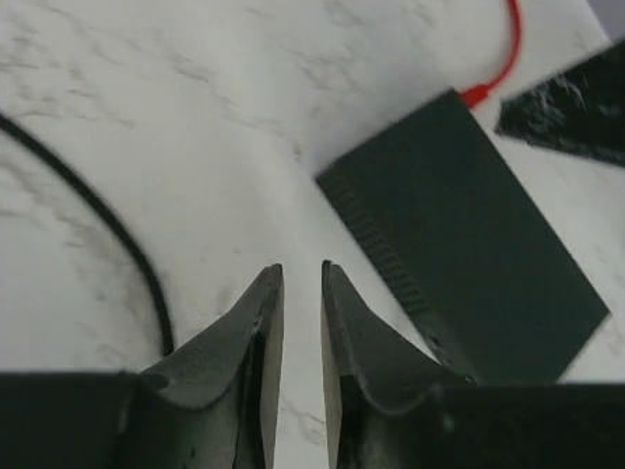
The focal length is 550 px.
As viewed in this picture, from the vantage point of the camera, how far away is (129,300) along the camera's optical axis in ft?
0.76

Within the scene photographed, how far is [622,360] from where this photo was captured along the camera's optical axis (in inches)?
13.44

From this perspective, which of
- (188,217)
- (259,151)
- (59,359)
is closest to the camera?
(59,359)

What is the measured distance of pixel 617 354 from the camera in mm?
341

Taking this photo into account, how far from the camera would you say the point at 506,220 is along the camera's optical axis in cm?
29.8

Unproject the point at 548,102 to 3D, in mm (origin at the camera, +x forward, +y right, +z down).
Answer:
(170, 74, -41)

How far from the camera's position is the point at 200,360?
3.36 inches

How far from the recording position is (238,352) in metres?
0.09

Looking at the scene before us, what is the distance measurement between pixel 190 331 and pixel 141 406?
0.681 feet

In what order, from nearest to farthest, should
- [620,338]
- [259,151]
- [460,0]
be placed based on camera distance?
[259,151]
[620,338]
[460,0]

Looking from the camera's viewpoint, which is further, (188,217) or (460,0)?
(460,0)

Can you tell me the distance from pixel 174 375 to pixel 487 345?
0.727 ft

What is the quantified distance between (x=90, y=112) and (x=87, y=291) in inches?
3.24

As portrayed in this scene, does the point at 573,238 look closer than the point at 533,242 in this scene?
No

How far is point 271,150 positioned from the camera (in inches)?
11.02

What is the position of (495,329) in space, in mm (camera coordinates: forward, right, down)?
(275, 91, 47)

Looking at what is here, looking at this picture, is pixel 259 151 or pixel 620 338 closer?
pixel 259 151

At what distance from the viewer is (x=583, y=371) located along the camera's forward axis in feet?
1.07

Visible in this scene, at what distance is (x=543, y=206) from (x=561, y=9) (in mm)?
179

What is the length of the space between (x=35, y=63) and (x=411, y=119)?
0.608 feet

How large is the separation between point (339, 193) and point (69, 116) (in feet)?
0.43

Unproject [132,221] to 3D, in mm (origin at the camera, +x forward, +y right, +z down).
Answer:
(241, -80, -6)

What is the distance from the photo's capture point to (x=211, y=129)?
269 mm
